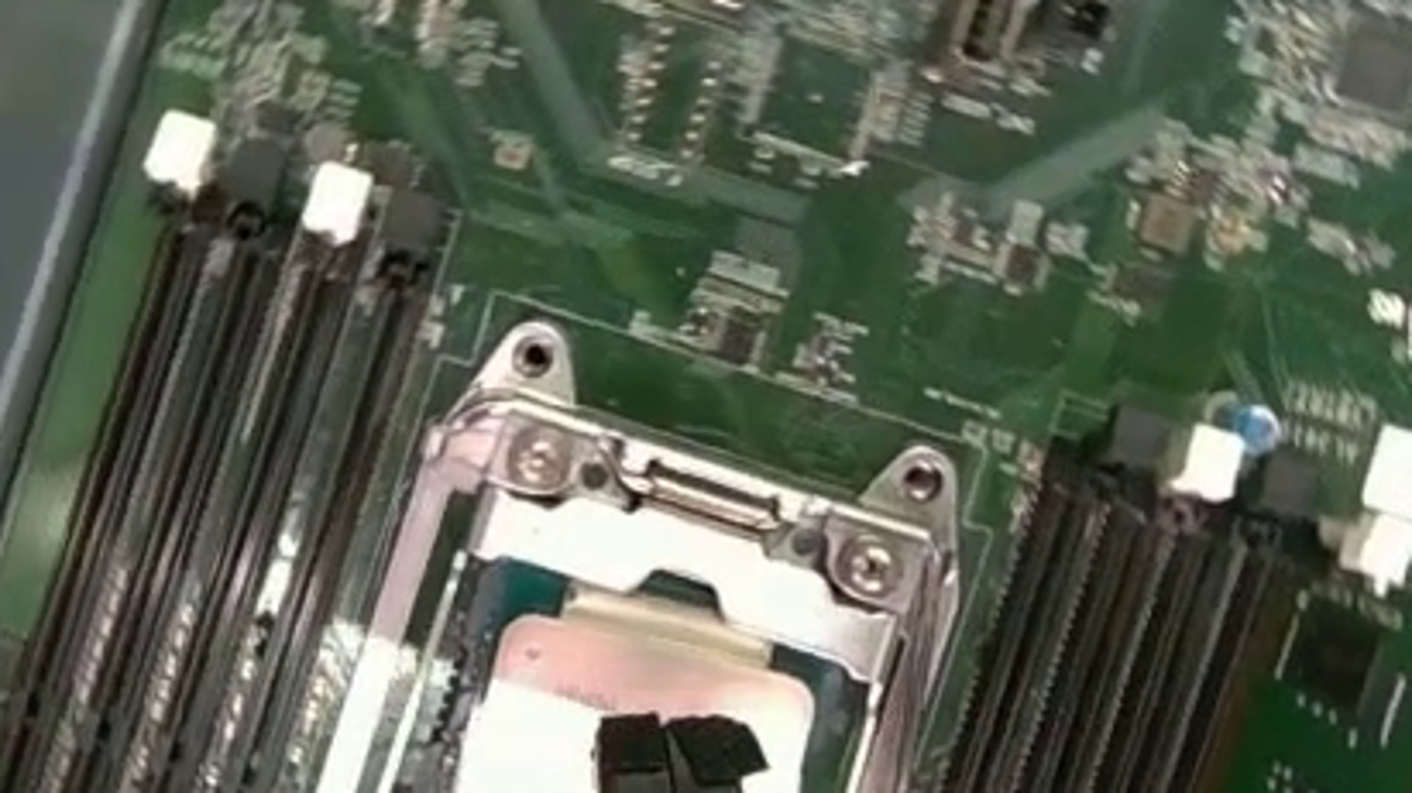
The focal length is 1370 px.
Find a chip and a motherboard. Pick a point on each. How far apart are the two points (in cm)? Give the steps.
Chip: at (1386, 53), depth ≈ 18.9 cm
Motherboard: at (750, 231), depth ≈ 18.7 cm
Difference across the image ≈ 9.2 cm
Depth difference = 18.9 − 18.7 = 0.2 cm
Total distance = √(difference across the image² + depth difference²) = √(9.2² + 0.2²) = 9.2 cm
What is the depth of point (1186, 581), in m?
0.18
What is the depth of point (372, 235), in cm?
17.5
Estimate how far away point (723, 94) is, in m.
0.19
